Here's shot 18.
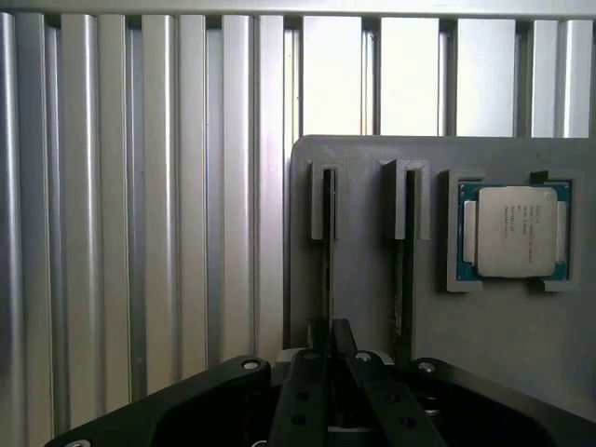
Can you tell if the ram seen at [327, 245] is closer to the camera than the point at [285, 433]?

no

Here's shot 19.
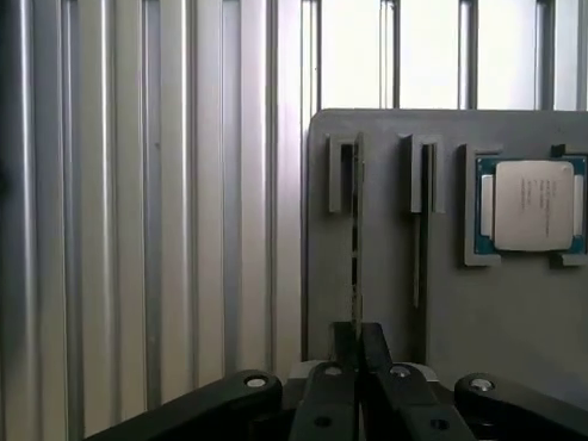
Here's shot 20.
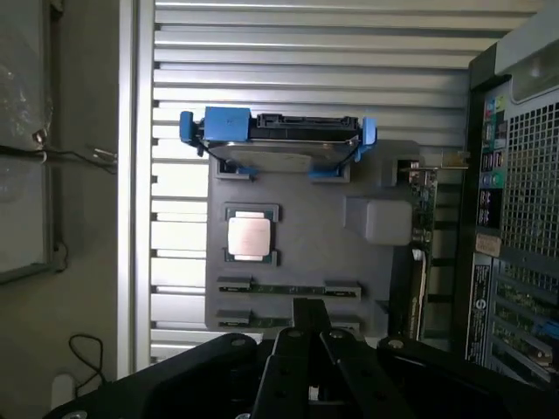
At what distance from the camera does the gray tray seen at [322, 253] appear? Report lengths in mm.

356

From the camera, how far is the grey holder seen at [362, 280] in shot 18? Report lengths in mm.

181

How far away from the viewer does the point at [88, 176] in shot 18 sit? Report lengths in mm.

184

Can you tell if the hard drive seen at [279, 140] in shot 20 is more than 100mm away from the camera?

yes

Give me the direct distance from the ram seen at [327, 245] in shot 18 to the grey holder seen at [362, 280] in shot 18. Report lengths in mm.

30

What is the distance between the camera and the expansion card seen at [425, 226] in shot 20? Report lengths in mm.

282

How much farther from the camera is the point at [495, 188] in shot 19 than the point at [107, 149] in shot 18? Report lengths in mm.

28

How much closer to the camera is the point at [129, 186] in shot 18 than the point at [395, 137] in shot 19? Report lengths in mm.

40

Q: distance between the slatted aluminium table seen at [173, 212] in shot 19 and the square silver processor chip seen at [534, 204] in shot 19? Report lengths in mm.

174

